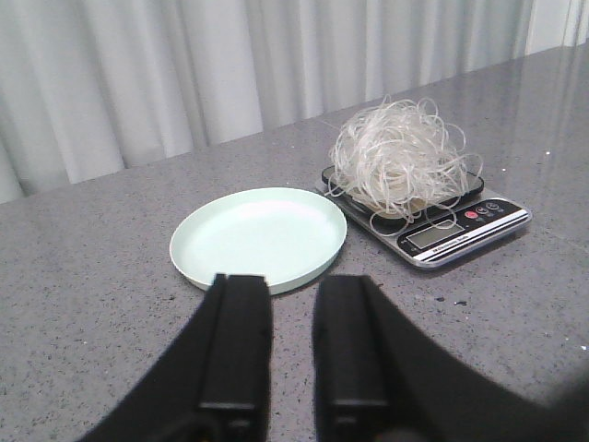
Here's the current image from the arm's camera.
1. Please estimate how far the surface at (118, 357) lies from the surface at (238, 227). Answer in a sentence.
The surface at (238, 227) lies at a distance from the surface at (118, 357) of about 192 mm.
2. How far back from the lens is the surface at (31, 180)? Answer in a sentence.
From the viewpoint of this photo, the surface at (31, 180) is 694 mm away.
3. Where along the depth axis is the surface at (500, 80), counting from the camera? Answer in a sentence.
Relative to the camera, the surface at (500, 80) sits at a depth of 883 mm.
